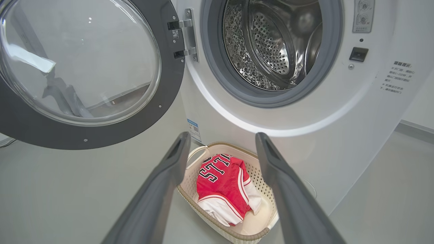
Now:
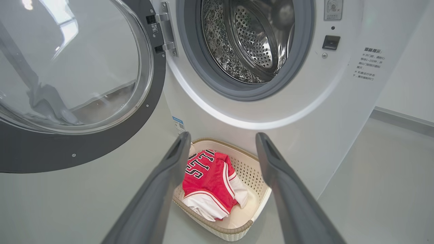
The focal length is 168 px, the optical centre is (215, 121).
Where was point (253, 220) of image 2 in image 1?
[269, 228]
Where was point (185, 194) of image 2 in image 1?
[200, 197]
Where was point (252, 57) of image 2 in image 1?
[268, 63]
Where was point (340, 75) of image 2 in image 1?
[366, 87]
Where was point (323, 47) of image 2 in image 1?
[350, 58]
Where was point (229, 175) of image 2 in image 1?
[244, 180]
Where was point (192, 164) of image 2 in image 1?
[207, 168]
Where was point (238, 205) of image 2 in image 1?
[251, 211]
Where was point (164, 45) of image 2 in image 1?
[186, 50]
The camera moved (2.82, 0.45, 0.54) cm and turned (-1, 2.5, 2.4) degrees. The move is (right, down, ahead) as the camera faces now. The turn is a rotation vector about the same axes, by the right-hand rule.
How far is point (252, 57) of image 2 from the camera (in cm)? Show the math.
In image 1: (268, 63)
Lens distortion: small
Corrected for the turn = (268, 63) rotated by (1, -2.5, -2.4) degrees = (258, 58)
Shift in x = 258 − 252 = 6 px, too small to triangulate
Depth by eye ≈ 73.2 cm
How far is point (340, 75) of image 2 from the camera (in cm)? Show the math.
In image 1: (366, 87)
Lens distortion: too large to triangulate
Depth by eye ≈ 26.3 cm
